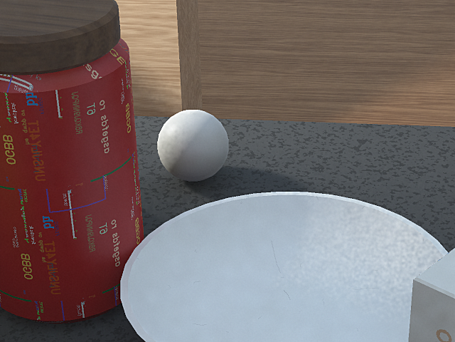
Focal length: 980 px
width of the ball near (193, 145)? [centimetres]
Probably around 3.7 cm.
